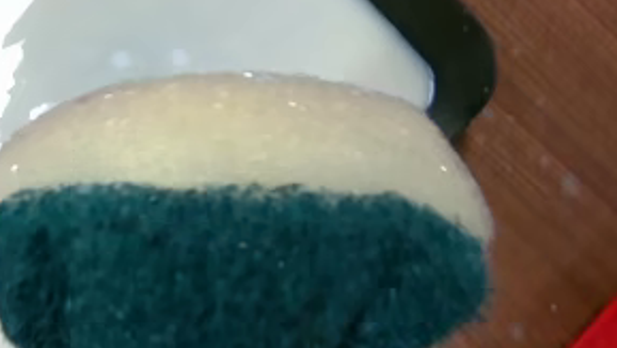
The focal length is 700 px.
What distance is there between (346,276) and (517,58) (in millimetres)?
290

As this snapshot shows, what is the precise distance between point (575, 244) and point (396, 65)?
114 mm

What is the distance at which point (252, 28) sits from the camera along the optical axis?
0.297m

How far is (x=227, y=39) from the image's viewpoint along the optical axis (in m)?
0.293

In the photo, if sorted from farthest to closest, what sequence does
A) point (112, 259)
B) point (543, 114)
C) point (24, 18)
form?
point (543, 114), point (24, 18), point (112, 259)

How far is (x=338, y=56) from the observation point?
305 millimetres

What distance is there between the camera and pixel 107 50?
27.9 cm

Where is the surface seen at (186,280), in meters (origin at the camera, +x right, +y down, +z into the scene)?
(-0.011, 0.010, 0.061)

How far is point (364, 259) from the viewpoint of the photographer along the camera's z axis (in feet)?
0.218

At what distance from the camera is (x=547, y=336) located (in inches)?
12.55

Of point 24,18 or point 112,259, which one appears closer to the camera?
point 112,259

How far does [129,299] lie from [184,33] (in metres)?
0.241

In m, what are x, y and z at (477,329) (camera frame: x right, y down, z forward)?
(0.070, 0.067, 0.310)

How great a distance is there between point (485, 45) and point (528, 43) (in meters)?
0.067

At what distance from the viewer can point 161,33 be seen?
0.937 ft

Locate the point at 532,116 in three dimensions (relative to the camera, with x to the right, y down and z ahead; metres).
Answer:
(0.100, -0.026, 0.332)

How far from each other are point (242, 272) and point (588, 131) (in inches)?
12.13

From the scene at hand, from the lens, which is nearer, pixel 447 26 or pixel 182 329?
pixel 182 329

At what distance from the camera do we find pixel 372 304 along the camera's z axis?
70mm

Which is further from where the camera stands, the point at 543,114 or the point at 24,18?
the point at 543,114

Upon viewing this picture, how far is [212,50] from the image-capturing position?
0.291 m

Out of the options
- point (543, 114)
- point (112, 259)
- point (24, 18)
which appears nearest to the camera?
point (112, 259)

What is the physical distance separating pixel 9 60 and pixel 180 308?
24.0 centimetres
